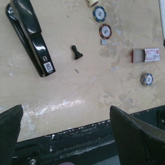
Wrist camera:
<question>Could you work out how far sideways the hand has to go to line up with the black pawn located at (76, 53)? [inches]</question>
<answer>0.5 inches to the right</answer>
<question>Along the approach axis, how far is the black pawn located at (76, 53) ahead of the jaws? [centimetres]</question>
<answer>Around 19.6 centimetres</answer>
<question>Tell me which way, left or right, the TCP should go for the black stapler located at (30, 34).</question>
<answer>Left</answer>
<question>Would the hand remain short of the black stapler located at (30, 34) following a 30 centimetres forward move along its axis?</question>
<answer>No</answer>
